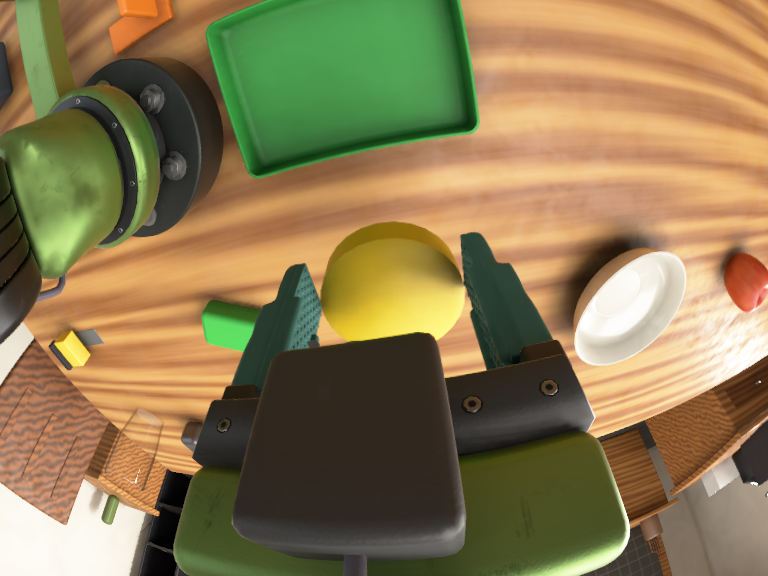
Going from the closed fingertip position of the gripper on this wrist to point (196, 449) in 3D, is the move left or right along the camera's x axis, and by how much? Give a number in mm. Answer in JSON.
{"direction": "left", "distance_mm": 49}

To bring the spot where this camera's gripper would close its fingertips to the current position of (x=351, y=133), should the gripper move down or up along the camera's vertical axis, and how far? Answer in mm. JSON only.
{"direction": "up", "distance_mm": 121}

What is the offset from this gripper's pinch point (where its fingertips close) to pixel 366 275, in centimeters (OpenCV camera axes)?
(-0.9, 0.2, -0.8)

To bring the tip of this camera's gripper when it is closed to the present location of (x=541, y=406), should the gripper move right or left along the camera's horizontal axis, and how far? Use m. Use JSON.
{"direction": "right", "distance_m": 0.032}

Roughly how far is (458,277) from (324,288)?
2.58 inches

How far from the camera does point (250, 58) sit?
20.7cm

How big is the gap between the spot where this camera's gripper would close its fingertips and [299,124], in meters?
0.17

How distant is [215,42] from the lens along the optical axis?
0.597 feet

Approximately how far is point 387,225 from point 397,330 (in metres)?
0.05

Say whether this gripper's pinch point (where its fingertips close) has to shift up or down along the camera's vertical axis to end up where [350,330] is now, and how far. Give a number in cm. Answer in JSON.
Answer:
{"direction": "down", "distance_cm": 3.0}

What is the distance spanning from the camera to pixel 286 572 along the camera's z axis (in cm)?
4.1

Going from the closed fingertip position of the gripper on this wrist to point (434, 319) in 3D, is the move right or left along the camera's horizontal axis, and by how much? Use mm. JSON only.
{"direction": "right", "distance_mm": 25}

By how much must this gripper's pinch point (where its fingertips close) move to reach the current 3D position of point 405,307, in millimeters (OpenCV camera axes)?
(9, 17, 2)

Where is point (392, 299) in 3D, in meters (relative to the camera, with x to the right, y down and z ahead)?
(0.004, 0.006, 0.157)

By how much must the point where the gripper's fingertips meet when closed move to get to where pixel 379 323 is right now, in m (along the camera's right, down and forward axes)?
(-0.004, 0.026, 0.008)

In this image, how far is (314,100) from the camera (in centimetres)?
23.3

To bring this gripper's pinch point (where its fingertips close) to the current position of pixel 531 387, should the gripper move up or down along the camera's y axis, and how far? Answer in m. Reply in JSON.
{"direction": "down", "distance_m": 0.030}

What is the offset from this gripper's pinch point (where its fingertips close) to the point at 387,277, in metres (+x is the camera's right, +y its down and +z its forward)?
(0.000, 0.003, -0.007)

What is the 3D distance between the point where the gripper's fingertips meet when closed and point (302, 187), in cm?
16.7

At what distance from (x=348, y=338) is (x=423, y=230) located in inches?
2.77
